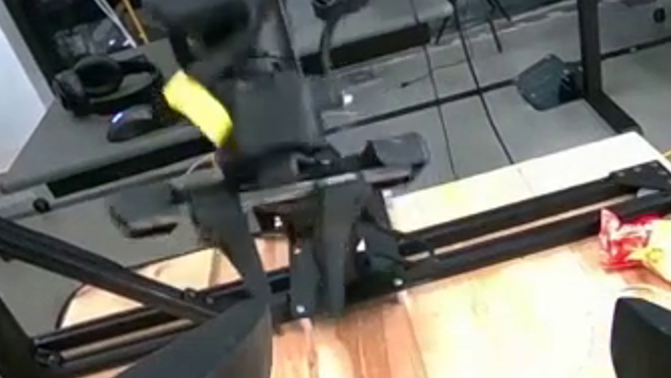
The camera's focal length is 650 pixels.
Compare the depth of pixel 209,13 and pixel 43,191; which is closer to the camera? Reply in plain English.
Of pixel 209,13 and pixel 43,191, the one in front from the camera's view is pixel 209,13.
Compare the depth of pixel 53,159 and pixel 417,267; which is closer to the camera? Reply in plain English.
Of pixel 53,159 and pixel 417,267, the one in front from the camera's view is pixel 417,267.
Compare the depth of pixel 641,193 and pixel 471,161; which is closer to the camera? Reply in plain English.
Of pixel 641,193 and pixel 471,161, the one in front from the camera's view is pixel 641,193.
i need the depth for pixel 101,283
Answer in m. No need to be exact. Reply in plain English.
Seen from the camera, pixel 101,283 lies at a depth of 0.67 m.
